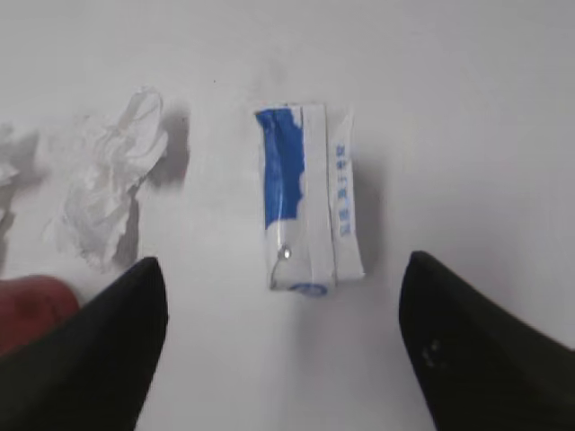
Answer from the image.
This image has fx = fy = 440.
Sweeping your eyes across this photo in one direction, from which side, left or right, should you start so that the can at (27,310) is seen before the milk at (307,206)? left
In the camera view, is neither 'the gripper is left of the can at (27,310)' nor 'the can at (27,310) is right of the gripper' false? no
